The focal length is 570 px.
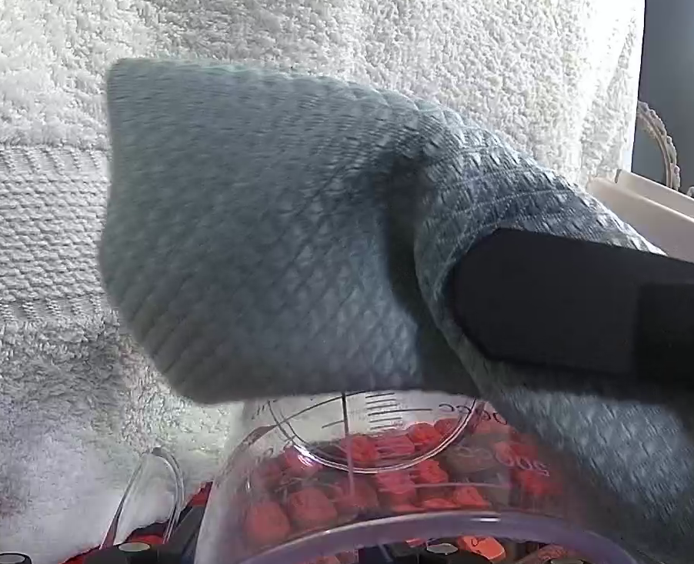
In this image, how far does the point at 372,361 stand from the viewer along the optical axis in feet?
0.25

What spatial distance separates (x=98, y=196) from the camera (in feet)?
0.53

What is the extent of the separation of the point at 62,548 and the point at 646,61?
0.66 m

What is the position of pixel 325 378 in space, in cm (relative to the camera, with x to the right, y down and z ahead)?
(-0.3, 1.3, 7.5)

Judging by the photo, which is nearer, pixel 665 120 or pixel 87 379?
pixel 87 379

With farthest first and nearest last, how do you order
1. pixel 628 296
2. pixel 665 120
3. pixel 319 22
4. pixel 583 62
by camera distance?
1. pixel 665 120
2. pixel 583 62
3. pixel 319 22
4. pixel 628 296

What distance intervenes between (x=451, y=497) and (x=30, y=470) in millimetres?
144

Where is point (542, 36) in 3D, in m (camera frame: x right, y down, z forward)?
(0.122, -0.157, 0.315)

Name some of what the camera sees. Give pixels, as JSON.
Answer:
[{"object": "grey-blue cloth", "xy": [292, 255]}, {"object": "clear measuring jug", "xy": [354, 502]}]

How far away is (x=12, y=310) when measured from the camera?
0.14 m

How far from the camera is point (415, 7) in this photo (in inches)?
9.53

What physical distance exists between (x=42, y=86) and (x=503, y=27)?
247 mm

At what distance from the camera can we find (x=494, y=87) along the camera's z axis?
0.29m

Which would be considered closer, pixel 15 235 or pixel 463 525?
pixel 463 525

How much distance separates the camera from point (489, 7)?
279mm

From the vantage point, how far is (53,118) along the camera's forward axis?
0.14m

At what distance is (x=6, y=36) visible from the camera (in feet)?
0.40

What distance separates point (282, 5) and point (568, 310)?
173mm
